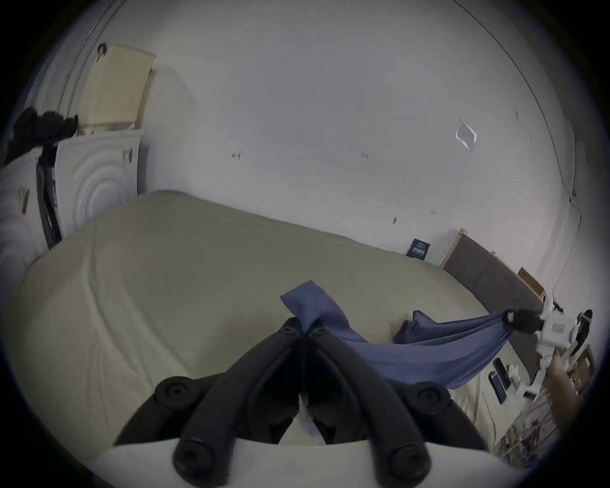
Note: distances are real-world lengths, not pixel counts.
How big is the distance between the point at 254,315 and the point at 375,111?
3.388ft

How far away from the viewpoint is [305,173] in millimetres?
875

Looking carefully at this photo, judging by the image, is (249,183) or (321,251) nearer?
(321,251)

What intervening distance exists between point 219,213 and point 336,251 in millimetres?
559

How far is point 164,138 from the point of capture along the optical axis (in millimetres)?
715

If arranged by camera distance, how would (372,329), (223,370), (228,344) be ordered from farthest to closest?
(372,329) > (228,344) > (223,370)

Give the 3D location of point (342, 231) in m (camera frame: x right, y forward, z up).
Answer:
(0.219, 1.033, 0.076)

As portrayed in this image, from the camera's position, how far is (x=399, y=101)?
2.247 feet

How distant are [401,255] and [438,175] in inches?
22.94

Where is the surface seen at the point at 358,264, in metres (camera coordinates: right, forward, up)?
(0.226, 0.745, -0.084)

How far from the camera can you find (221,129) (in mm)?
738

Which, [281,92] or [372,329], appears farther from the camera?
[281,92]

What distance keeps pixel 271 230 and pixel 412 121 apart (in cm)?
97.6

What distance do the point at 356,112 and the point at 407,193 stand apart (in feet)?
1.781

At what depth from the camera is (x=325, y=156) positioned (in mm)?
837

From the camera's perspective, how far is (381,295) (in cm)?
57.9

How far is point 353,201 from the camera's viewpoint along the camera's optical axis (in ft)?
3.132

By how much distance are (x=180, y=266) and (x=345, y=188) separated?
0.832 m

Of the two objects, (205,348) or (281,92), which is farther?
(281,92)

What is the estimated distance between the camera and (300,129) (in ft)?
2.523

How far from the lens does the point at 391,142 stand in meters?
0.802

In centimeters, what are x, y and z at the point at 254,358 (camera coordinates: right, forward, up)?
(-2.2, 6.8, -5.1)

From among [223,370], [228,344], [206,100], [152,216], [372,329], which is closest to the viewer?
[223,370]
